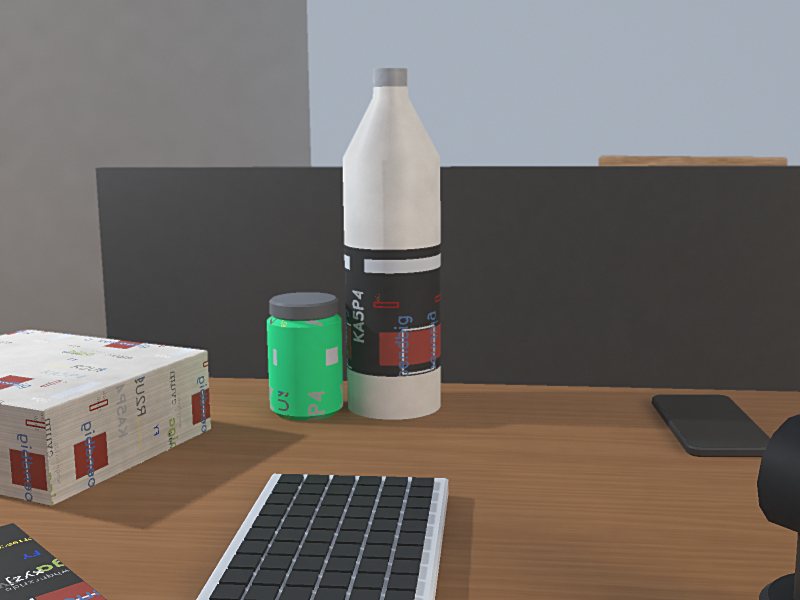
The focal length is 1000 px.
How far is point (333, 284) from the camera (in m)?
1.357
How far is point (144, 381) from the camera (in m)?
0.794
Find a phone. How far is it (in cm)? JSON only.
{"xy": [711, 425], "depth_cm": 85.2}
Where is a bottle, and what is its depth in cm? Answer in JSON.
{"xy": [392, 258], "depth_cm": 87.5}
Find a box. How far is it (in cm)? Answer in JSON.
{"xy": [91, 409], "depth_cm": 74.2}
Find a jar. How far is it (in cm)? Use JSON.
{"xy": [305, 356], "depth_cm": 88.5}
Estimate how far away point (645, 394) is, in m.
0.973
